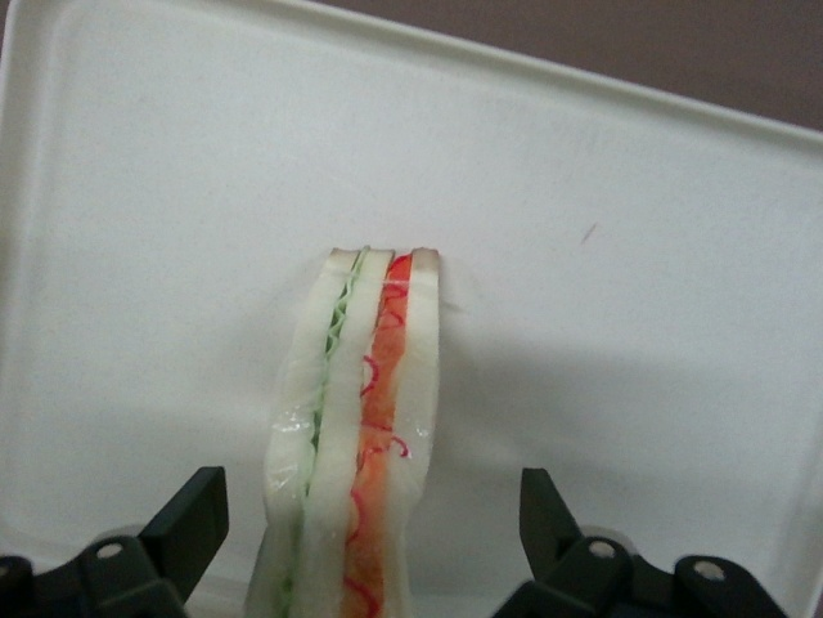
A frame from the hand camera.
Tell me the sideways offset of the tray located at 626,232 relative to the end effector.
right 3.9 inches
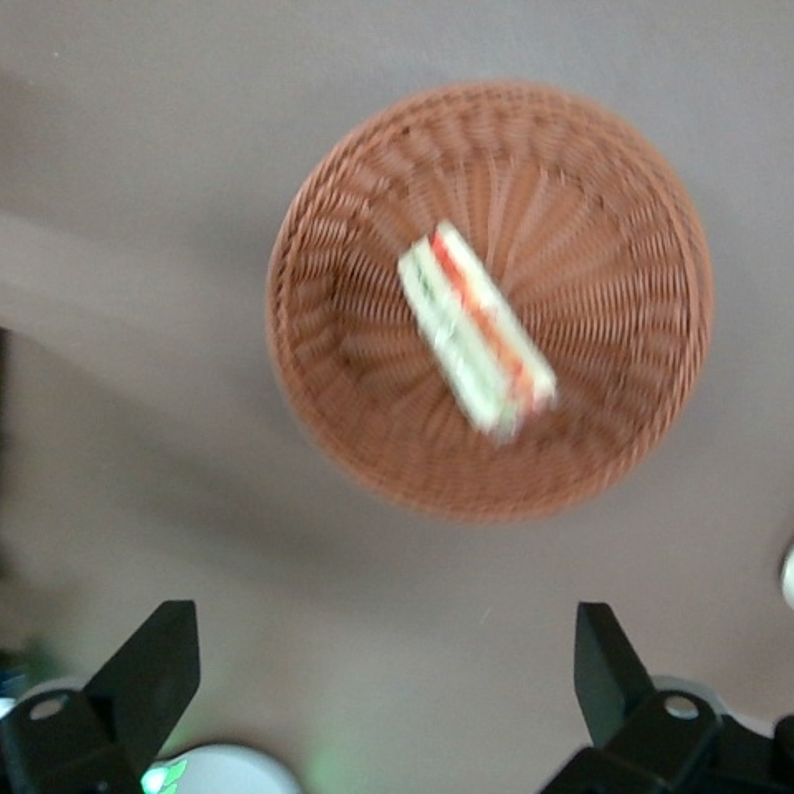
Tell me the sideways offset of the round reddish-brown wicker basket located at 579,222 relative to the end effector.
right 4.4 inches
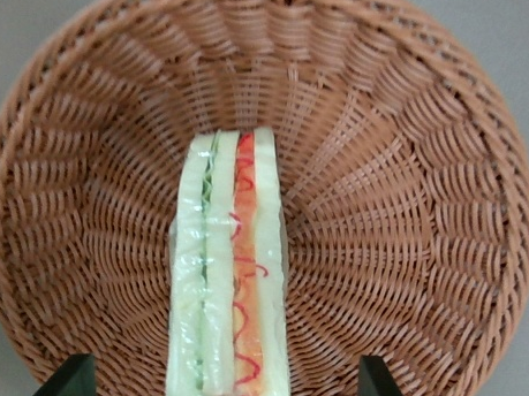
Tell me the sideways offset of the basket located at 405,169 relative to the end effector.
right 3.7 inches
